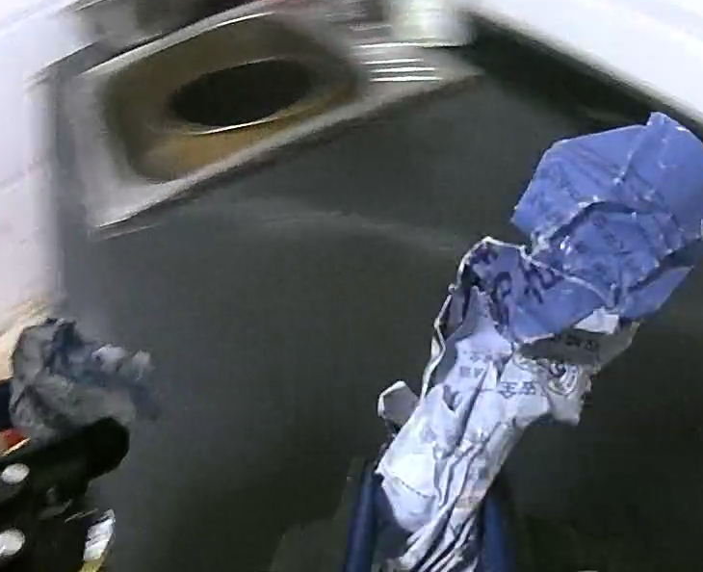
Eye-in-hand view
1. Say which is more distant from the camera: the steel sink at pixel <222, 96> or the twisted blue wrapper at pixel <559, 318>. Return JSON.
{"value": "steel sink"}
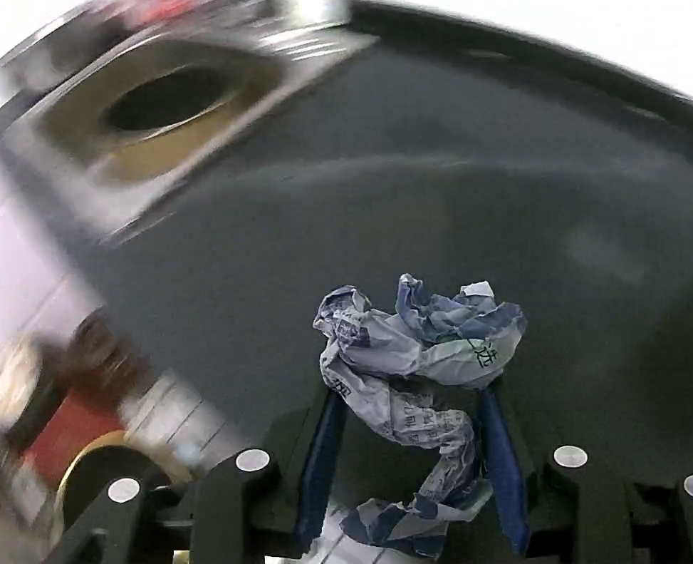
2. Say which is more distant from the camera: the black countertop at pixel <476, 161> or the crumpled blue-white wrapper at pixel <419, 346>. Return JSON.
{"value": "black countertop"}
